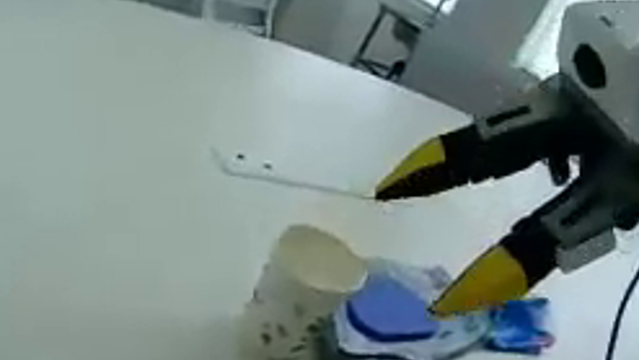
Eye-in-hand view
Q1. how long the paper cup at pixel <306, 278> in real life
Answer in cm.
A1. 9.8 cm

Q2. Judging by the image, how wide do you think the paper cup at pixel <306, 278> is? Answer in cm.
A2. 5.3 cm

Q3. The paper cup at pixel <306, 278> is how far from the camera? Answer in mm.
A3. 360 mm

